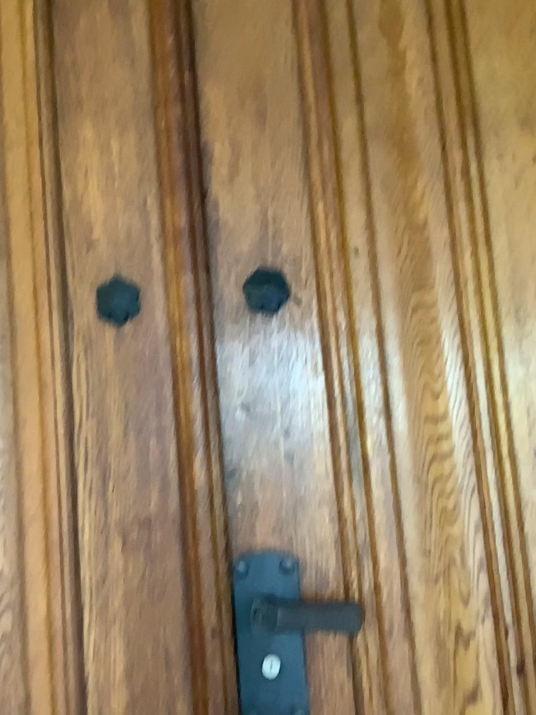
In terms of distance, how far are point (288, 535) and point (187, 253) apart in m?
0.40

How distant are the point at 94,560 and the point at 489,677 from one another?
1.70ft

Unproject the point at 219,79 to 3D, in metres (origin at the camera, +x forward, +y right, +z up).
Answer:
(1.21, -0.07, 0.39)

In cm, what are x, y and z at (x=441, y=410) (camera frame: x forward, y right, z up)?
(111, 22, -7)

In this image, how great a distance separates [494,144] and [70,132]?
58 centimetres

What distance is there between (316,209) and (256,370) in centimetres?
23

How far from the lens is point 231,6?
1224 millimetres

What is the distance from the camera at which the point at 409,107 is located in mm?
1179

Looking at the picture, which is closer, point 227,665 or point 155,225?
point 227,665

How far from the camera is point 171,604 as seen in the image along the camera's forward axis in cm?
110

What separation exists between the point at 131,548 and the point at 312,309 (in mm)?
396

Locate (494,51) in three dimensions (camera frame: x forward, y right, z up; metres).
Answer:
(1.19, 0.31, 0.41)

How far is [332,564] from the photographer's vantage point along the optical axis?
1.10 meters

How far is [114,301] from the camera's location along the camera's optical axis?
117 centimetres

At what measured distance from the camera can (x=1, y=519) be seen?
44.4 inches

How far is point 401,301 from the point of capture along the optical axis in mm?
1147

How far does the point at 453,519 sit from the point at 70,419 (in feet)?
1.70

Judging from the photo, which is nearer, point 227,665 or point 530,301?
point 227,665

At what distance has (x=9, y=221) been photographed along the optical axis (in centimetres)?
118

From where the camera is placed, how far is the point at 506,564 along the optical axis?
42.0 inches
